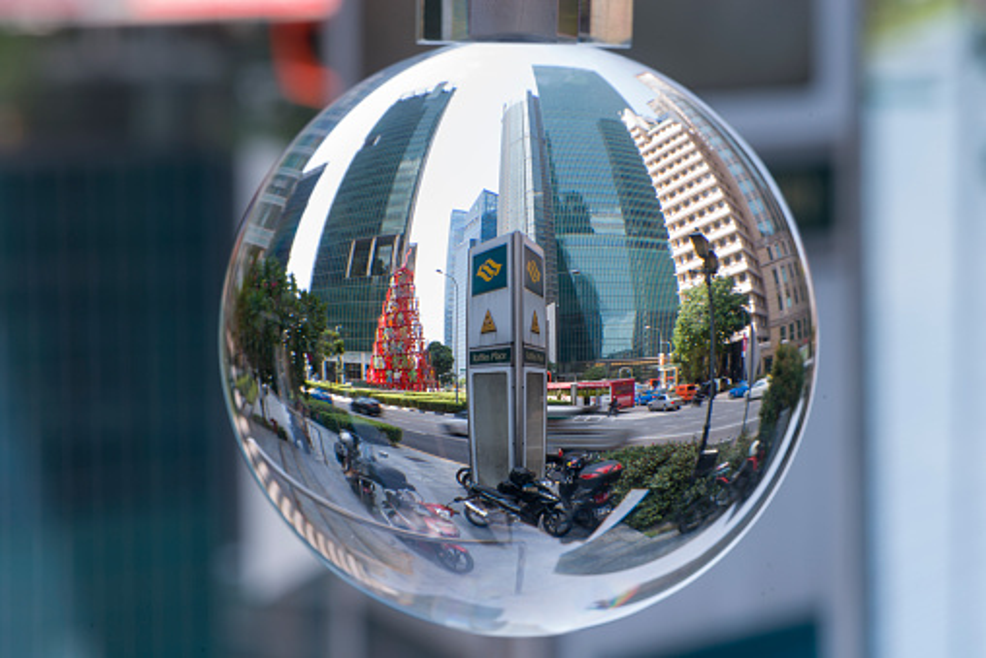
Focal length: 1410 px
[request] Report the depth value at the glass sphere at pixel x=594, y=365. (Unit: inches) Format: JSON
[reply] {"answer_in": 7.1}
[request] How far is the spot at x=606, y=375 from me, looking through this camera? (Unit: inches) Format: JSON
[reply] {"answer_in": 7.1}
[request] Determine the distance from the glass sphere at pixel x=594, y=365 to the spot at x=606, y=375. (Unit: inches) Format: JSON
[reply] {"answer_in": 0.1}
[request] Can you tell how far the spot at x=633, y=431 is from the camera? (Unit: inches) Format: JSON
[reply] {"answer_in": 7.2}
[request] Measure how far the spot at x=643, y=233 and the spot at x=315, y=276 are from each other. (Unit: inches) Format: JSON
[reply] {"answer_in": 1.7}
